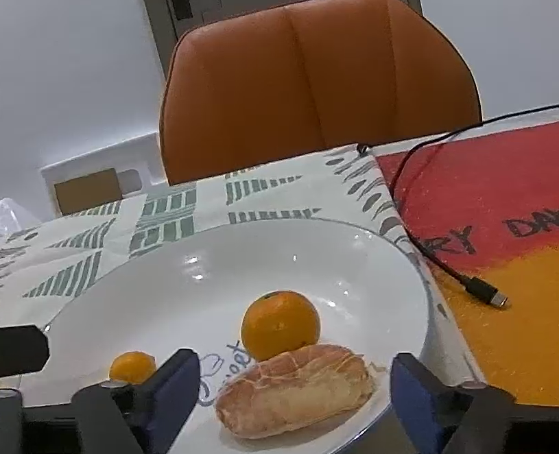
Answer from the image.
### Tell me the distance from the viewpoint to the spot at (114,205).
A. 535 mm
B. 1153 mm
A. 535 mm

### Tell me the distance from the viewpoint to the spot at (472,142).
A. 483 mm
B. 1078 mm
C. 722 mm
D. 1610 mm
A. 483 mm

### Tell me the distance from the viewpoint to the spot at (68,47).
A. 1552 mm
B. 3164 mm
A. 1552 mm

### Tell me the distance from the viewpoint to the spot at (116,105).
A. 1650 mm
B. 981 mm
A. 1650 mm

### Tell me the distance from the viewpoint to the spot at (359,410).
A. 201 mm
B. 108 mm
A. 201 mm

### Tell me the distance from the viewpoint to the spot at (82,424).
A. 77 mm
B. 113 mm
A. 77 mm

